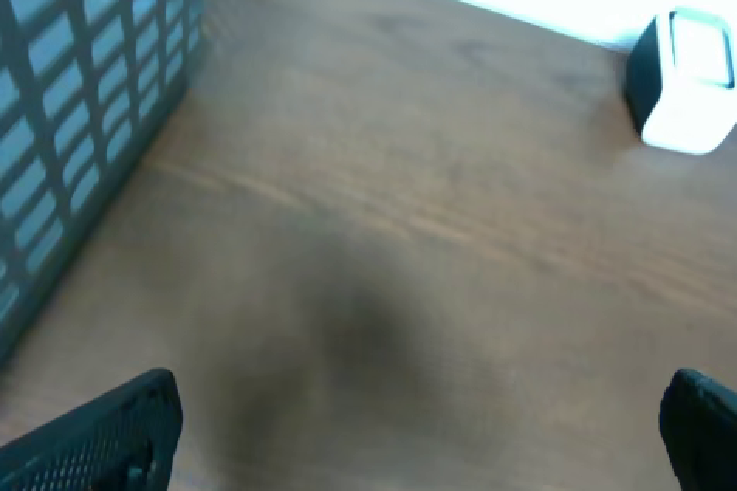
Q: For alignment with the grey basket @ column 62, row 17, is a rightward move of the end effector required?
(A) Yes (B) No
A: (B)
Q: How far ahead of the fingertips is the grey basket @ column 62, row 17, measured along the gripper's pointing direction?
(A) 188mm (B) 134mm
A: (B)
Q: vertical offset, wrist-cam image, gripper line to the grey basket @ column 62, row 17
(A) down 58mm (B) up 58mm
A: (B)
